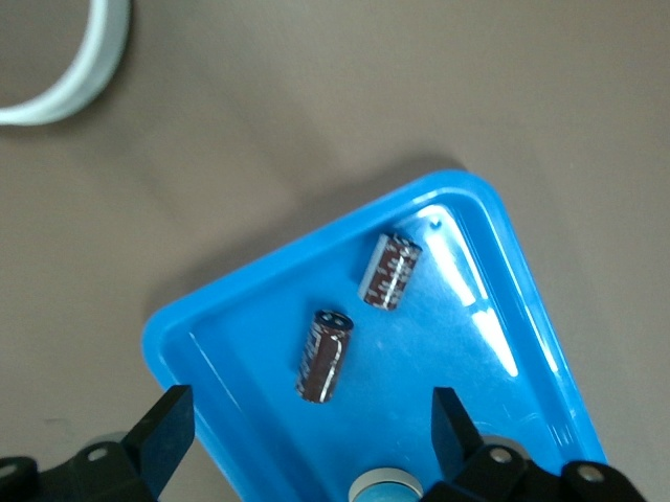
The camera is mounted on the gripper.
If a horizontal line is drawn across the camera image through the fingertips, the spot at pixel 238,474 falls below it.
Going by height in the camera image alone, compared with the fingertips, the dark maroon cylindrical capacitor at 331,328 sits higher.
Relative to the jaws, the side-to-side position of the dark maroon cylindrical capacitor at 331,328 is 0.2 inches to the right.
